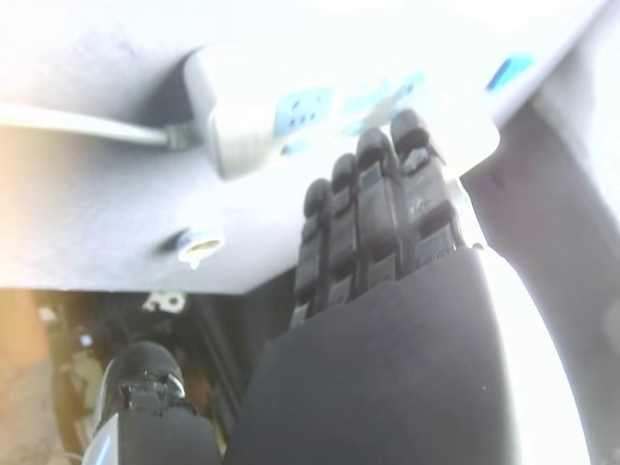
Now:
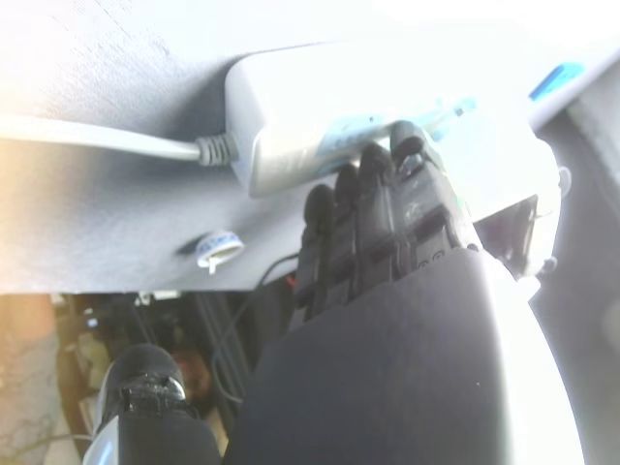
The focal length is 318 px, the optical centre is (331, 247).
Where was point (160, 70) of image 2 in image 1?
[127, 66]
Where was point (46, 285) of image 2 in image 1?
[35, 280]
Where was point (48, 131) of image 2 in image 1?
[32, 117]
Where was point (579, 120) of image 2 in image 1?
[544, 113]
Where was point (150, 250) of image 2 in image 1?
[133, 245]
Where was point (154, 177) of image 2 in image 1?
[130, 168]
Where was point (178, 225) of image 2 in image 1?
[158, 218]
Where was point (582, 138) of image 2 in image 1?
[547, 129]
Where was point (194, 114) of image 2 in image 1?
[161, 107]
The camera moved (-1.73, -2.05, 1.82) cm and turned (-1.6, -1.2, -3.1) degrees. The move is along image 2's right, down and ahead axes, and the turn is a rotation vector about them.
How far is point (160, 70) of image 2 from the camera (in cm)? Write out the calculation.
In image 1: (127, 66)
Lens distortion: small
Without the rotation = (127, 66) rotated by (1.6, 1.2, 3.1) degrees = (143, 46)
Shift in y = 46 - 70 = -24 px
Pixels from centre = 46 - 247 = -201 px
Depth = (focal length * move down - pixels from centre * move ahead) / shift = (318 * (-2.05) - (-201) * 1.82) / (-24) = (-651.9 - (-365.82)) / (-24) = -286.08 / (-24) = 11.9 cm
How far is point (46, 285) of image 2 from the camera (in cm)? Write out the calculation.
In image 1: (35, 280)
Lens distortion: small
Without the rotation = (35, 280) rotated by (1.6, 1.2, 3.1) degrees = (47, 255)
Shift in y = 255 - 285 = -30 px
Pixels from centre = 255 - 247 = 8 px
Depth = (focal length * move down - pixels from centre * move ahead) / shift = (318 * (-2.05) - 8 * 1.82) / (-30) = (-651.9 - 14.56) / (-30) = -666.46 / (-30) = 22.2 cm
